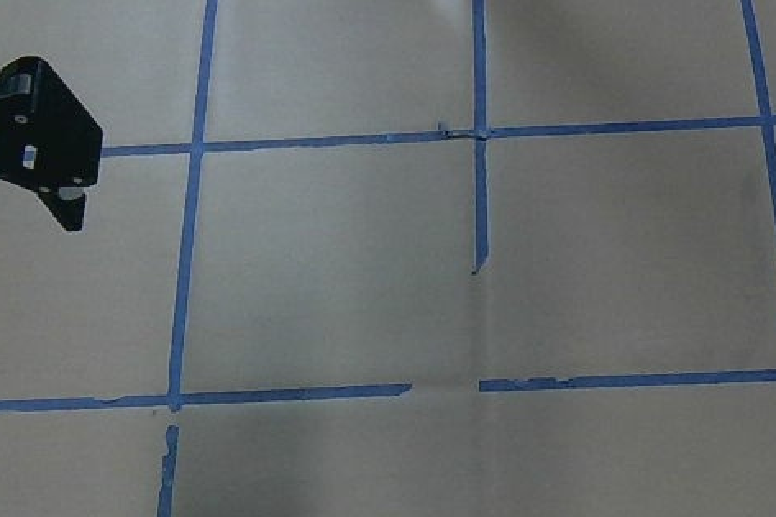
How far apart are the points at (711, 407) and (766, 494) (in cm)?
7.8
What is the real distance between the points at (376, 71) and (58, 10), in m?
0.313
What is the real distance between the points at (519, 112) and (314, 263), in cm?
22.4
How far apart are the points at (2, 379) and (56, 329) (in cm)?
5.9
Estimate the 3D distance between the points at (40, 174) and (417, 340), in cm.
43.2
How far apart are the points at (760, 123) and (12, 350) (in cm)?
64.6
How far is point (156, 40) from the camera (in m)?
1.044
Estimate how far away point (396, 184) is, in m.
0.964
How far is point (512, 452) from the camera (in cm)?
86.3
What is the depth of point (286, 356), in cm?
90.4
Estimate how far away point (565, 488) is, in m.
0.845
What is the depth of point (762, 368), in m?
0.874
